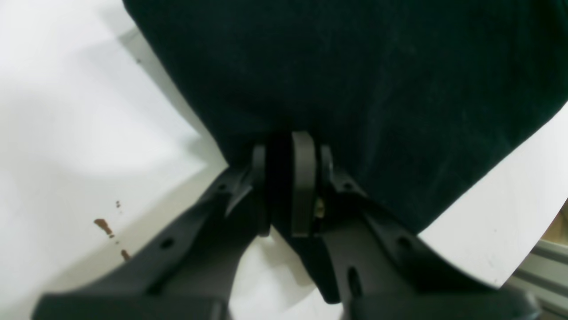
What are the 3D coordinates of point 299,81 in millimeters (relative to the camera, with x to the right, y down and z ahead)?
(5, -41, 120)

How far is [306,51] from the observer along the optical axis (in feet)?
0.394

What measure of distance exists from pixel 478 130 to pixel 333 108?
3.77 inches

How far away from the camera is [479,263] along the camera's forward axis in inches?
6.62

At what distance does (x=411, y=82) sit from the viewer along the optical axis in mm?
137

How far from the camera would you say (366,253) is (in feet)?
0.226

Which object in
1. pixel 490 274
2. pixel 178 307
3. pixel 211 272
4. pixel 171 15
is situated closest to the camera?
pixel 178 307

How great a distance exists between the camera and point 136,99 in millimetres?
122

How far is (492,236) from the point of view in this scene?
17.0 centimetres

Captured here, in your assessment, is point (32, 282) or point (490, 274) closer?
point (32, 282)

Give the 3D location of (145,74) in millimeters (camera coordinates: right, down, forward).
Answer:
(-73, -45, 122)

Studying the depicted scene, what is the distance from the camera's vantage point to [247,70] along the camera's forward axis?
0.114 metres

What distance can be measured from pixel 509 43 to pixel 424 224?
128 mm

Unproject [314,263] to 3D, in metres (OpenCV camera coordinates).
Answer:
(0.014, 0.054, 0.129)

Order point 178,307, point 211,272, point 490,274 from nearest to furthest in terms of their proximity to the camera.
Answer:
1. point 178,307
2. point 211,272
3. point 490,274

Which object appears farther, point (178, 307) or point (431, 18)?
point (431, 18)

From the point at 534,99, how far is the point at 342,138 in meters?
0.138

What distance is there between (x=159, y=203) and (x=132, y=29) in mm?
89

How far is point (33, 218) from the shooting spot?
0.381 ft

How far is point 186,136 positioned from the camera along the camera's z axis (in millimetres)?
128

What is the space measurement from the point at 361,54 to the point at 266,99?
2.26 inches

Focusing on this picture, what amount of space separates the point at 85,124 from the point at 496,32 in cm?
24.1

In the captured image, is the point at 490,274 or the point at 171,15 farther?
the point at 490,274
